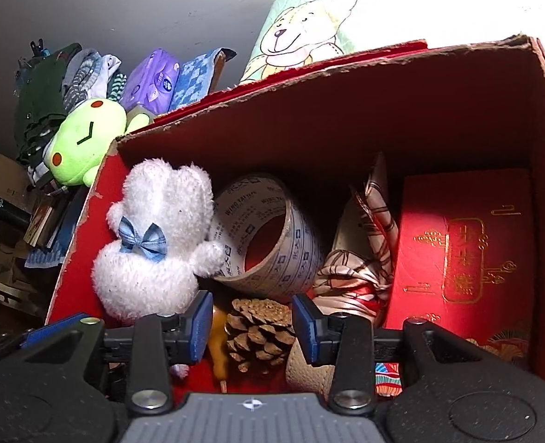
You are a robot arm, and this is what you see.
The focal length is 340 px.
Query: Which would the camera see as farther away: the patterned scarf or the spot at pixel (454, 274)?
Result: I think the patterned scarf.
Query: Estimate the camera's range to the spot at pixel (419, 377). Give it in m. Roughly is fine.
Result: The depth is 0.06 m.
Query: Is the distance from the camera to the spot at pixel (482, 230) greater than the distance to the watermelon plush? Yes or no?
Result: I can't see the watermelon plush here.
Query: Please report the distance between the lens and the red gift box @ (466, 237). Give it in m. Roughly is fine.
Result: The depth is 0.17 m.
